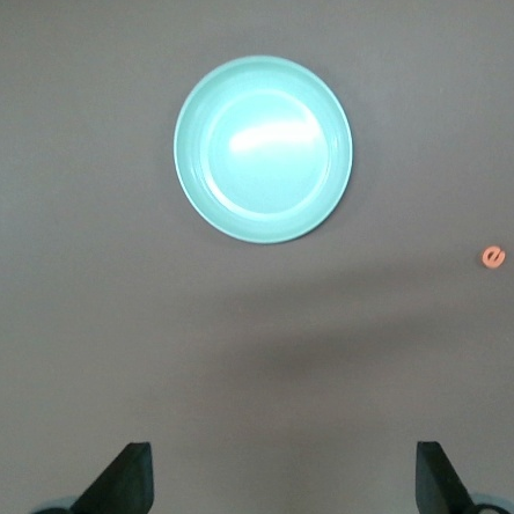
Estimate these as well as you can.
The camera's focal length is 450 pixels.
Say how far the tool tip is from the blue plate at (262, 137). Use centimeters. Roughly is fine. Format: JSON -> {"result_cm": 41}
